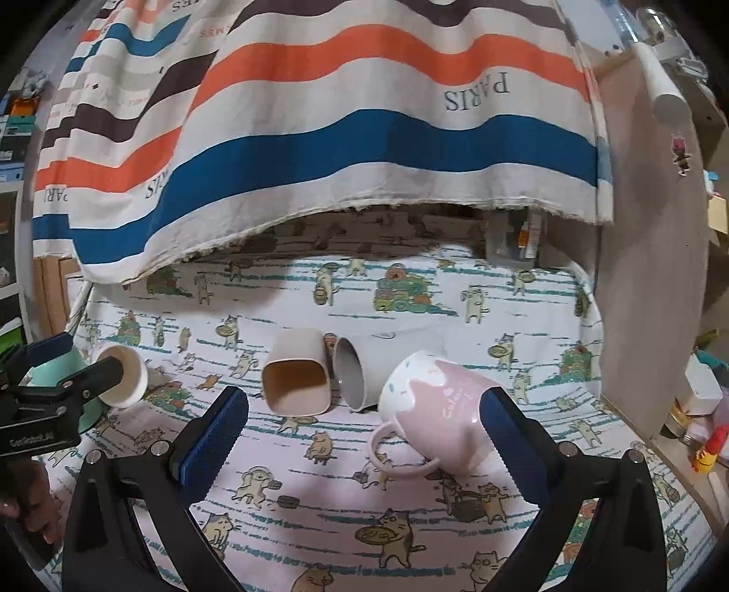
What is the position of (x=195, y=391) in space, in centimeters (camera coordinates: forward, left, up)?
(30.0, 21.7, -10.8)

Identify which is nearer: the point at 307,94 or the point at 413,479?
the point at 413,479

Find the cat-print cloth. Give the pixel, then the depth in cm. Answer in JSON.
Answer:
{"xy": [318, 497], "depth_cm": 17.5}

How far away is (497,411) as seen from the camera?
0.093 metres

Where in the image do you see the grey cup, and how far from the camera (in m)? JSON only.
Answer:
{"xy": [365, 371], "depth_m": 0.259}

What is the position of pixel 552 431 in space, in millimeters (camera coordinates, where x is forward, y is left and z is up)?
(234, -206, -136)

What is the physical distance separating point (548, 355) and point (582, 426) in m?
0.137

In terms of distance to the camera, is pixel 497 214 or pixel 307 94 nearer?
pixel 307 94

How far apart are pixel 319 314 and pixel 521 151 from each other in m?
0.332

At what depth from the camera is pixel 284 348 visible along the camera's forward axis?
28.7 centimetres

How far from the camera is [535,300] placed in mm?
343

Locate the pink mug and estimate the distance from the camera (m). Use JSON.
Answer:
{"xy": [440, 412], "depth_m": 0.187}

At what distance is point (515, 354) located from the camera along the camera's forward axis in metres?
0.347

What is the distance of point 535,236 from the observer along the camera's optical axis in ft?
1.050

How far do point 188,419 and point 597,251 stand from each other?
59.2 centimetres

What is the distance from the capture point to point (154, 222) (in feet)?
0.877

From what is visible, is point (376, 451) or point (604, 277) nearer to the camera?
point (376, 451)

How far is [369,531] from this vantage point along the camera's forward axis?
0.477 ft

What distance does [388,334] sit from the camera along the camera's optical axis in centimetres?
30.4

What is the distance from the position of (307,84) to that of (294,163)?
114 millimetres
